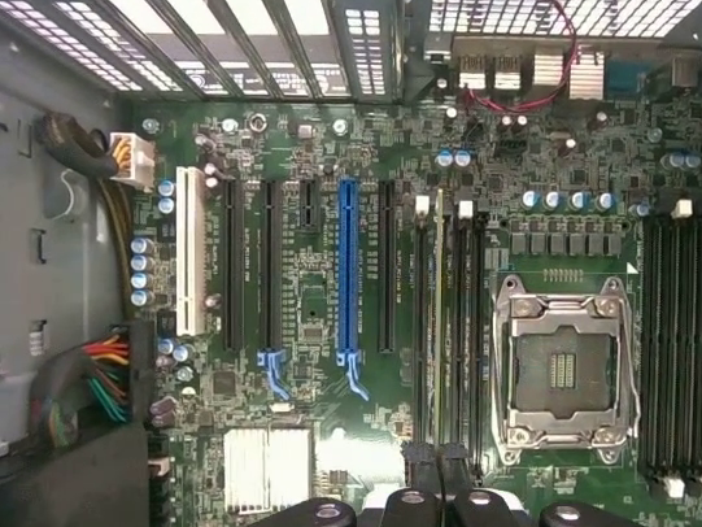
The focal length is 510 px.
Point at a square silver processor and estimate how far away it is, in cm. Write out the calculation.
Location: (563, 371)
Edge pixels: (565, 295), (565, 447)
Size in pixels = 447 - 295 = 152 px
True size ≈ 8.2 cm
Distance from the camera = focal length * true size / size in pixels = 510 * 8.2 / 152 = 27.5 cm
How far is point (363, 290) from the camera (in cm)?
27.5
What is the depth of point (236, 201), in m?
0.27
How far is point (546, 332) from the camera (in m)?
0.27
